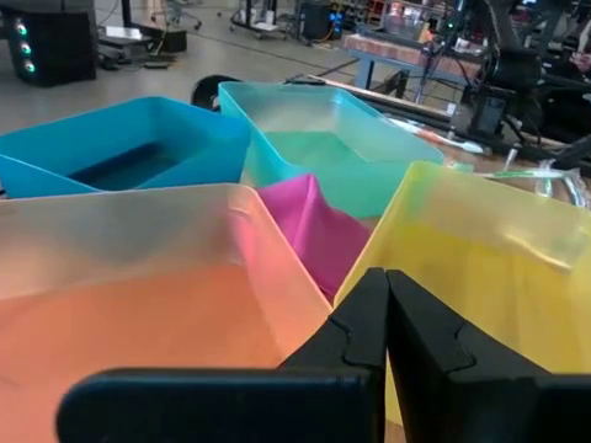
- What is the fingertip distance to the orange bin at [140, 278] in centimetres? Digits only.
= 27.7
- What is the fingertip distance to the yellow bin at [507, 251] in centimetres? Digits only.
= 39.8
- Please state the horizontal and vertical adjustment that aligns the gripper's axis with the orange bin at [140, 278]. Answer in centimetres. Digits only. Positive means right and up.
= -17.8, -9.5
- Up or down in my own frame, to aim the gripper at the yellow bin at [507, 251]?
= down
